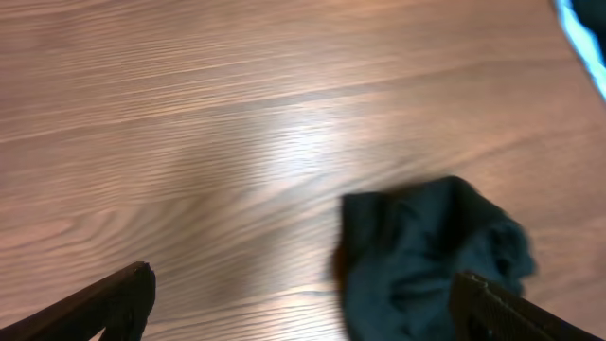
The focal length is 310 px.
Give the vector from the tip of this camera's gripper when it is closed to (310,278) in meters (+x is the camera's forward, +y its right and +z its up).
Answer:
(0.248, 0.008, -0.085)

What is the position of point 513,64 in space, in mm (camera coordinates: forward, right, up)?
(383, 264, 134)

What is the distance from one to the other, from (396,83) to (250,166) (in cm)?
19.5

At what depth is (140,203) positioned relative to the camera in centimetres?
31.9

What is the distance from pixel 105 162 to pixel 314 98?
9.10 inches

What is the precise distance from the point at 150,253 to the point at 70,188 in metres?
0.103

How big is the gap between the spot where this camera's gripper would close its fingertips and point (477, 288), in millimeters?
49

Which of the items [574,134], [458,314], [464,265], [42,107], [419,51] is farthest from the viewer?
[574,134]

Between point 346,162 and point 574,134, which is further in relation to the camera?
point 574,134

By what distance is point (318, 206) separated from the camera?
1.134 ft

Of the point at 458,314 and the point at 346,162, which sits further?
the point at 346,162

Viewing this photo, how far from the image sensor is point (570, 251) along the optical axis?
1.283 feet

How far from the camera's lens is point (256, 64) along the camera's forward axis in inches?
13.32

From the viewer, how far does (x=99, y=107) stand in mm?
315

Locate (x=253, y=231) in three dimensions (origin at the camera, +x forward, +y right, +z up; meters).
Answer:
(0.335, -0.055, -0.066)

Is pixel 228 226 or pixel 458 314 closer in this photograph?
pixel 458 314

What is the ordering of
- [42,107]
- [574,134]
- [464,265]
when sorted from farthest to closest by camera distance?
1. [574,134]
2. [42,107]
3. [464,265]

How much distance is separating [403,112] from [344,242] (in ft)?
0.550

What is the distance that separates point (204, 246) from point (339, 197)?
0.511 ft

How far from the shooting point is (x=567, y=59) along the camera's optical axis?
0.395 meters

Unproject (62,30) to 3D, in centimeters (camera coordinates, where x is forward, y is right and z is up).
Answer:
(31.1, -24.6, 14.4)

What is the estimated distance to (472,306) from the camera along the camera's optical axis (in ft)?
0.272

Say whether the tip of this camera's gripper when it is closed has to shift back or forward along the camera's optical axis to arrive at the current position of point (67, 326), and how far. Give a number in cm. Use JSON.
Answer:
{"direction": "back", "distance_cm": 3.4}

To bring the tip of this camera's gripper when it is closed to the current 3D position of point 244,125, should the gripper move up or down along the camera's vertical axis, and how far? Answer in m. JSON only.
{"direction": "up", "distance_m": 0.083}

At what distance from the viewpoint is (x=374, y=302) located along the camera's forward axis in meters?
0.274

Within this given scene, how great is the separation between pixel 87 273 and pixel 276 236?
196mm

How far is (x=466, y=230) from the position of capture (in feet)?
0.932
